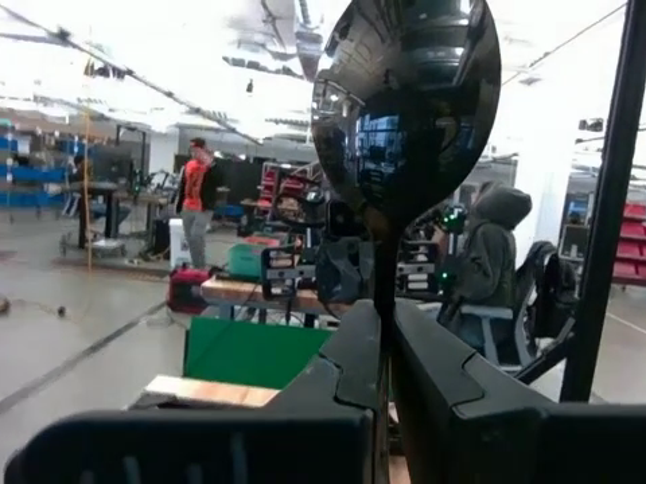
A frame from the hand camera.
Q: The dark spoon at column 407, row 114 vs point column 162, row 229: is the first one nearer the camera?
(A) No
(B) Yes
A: (B) Yes
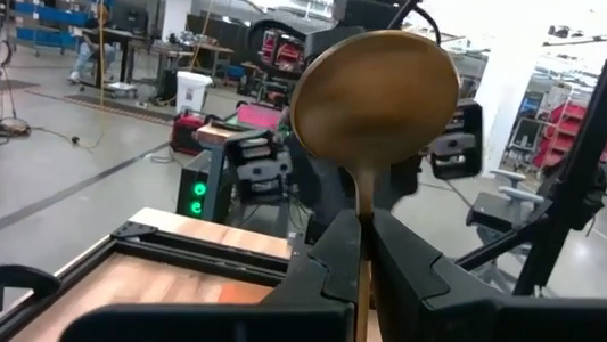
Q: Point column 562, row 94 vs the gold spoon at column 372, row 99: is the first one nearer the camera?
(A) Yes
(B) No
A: (B) No
